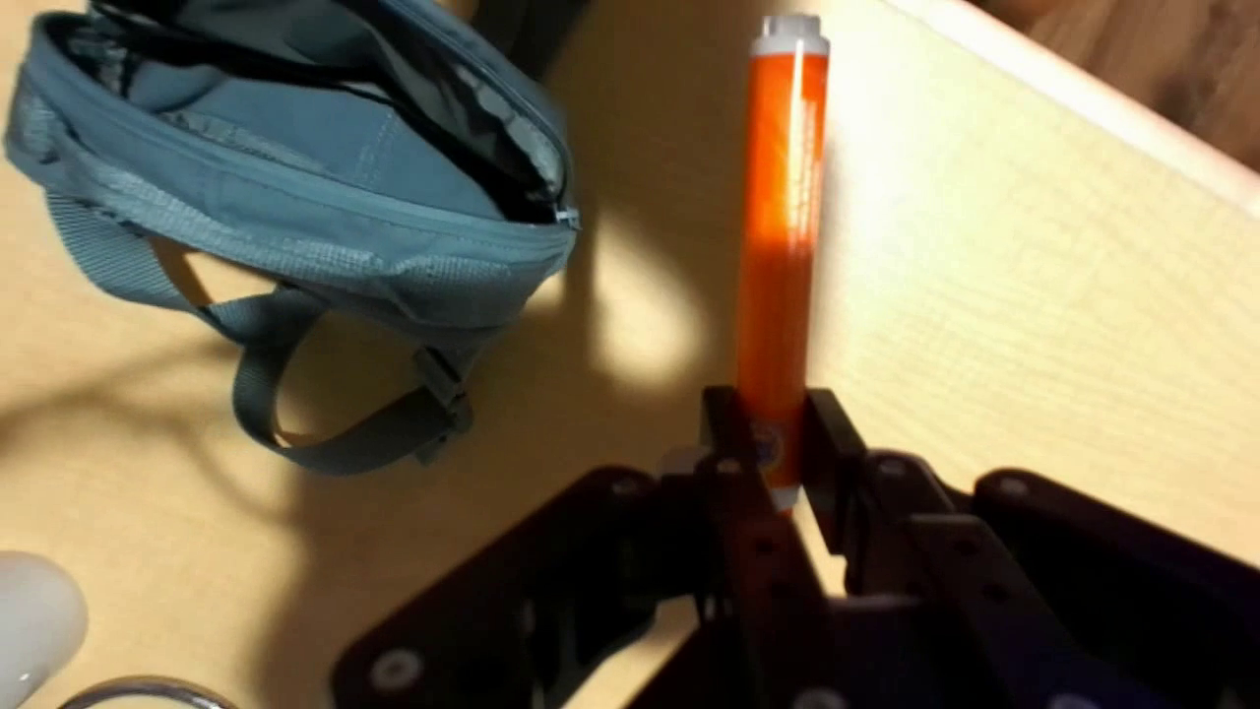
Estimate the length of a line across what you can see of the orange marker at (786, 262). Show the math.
Physical span ≈ 1.5 cm
Edges: (741, 260), (812, 264)
Apparent span = √((812 − 741)² + (264 − 260)²) = 71 px
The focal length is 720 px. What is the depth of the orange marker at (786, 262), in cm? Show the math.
Depth = focal length × physical span ÷ apparent span = 720 × 1.5 ÷ 71 = 15.2 cm
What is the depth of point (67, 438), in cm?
37.6
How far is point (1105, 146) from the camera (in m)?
0.369
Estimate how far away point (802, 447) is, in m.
0.162
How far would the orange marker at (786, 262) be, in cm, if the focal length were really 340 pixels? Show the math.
Depth = focal length × physical span ÷ apparent span = 340 × 1.5 ÷ 71 = 7.2 cm
